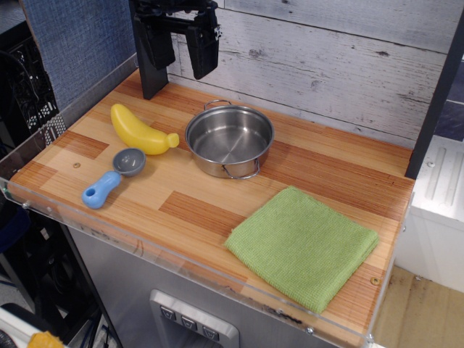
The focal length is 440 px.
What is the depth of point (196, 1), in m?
0.378
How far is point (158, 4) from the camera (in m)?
0.385
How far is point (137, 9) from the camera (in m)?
0.419
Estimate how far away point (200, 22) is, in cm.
37.5
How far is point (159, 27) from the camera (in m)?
0.412
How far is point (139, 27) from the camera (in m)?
0.414
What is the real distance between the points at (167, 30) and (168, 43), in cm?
3.3
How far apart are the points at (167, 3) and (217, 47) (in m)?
0.057
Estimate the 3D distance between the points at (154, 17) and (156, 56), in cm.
3.6
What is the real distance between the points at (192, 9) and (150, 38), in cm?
6.8
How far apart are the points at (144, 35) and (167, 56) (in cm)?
3.5
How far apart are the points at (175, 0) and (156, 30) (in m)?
0.048
